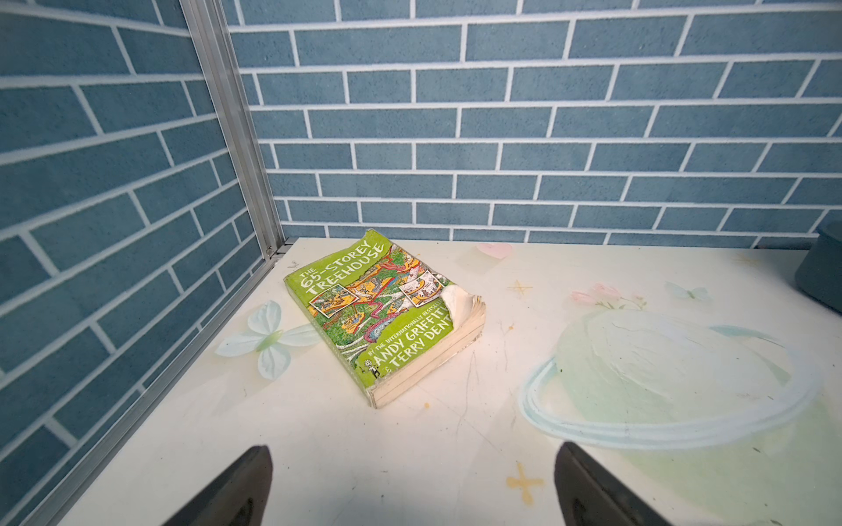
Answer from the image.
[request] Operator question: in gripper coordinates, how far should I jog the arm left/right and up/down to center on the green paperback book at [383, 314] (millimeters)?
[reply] left by 27 millimeters / down by 65 millimeters
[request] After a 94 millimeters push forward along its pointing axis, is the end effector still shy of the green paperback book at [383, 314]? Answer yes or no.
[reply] yes
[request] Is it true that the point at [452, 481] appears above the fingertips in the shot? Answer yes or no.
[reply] no
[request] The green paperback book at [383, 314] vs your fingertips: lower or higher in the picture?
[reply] higher
